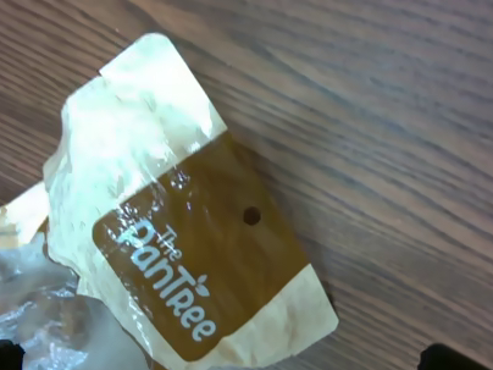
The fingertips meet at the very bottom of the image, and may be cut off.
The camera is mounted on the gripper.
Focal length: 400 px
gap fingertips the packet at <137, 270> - 6.6 centimeters
